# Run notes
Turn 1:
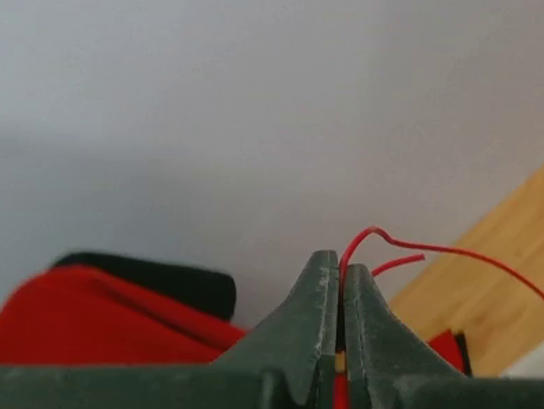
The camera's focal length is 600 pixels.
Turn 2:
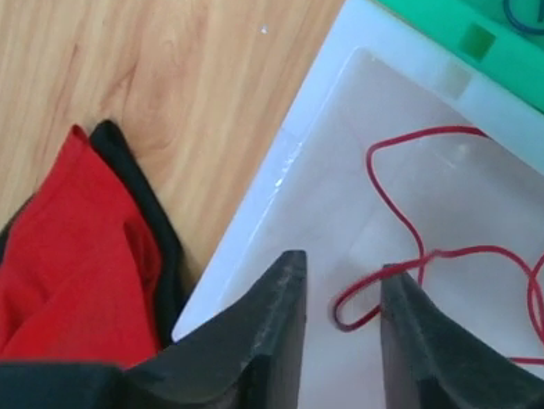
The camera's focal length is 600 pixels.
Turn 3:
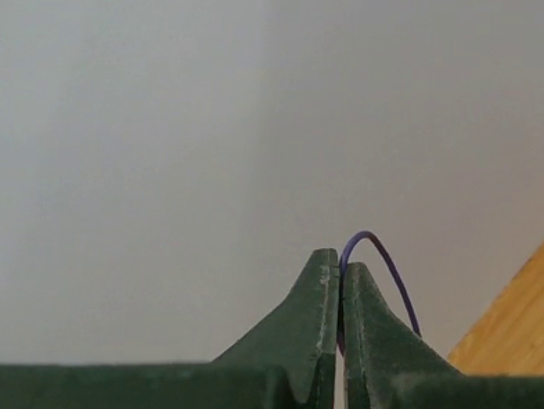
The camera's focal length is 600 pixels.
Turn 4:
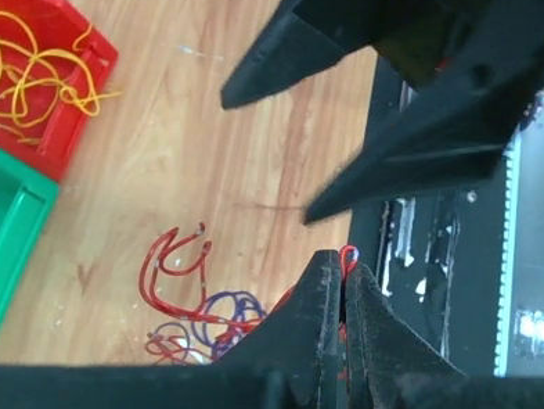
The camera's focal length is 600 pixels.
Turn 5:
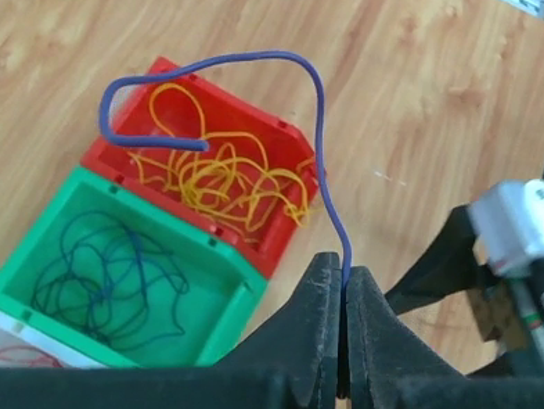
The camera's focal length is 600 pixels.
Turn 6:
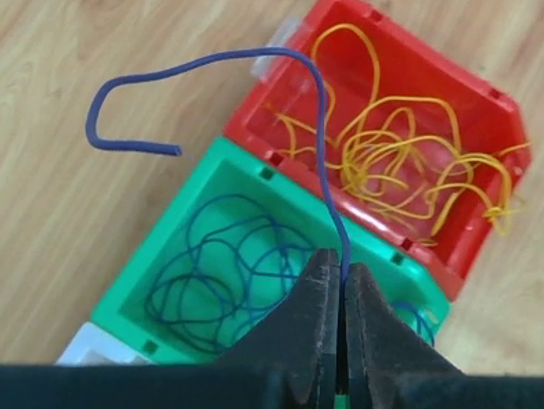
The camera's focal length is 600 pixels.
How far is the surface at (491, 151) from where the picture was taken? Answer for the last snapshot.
Looks like 39.5 centimeters.
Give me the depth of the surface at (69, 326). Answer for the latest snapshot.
The camera is 39.8 centimeters from the surface at (69, 326).
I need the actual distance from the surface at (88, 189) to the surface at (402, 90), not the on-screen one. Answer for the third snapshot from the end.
I'd say 30.5 centimeters.
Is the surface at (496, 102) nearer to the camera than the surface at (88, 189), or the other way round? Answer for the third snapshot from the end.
The surface at (496, 102) is closest.
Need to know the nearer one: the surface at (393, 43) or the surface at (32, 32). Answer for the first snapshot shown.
It's the surface at (32, 32).
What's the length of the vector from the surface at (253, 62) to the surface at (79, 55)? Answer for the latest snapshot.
Around 11.9 centimeters, point to point.
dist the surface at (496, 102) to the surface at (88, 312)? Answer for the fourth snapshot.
I'd say 36.7 centimeters.
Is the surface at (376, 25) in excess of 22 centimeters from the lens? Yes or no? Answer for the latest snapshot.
yes
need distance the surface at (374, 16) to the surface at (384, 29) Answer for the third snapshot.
I get 1.9 centimeters.
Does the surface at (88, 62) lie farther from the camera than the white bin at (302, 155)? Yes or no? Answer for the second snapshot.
yes
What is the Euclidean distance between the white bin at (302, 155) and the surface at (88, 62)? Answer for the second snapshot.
I get 20.1 centimeters.
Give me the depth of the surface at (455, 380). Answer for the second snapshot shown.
About 7.3 centimeters.
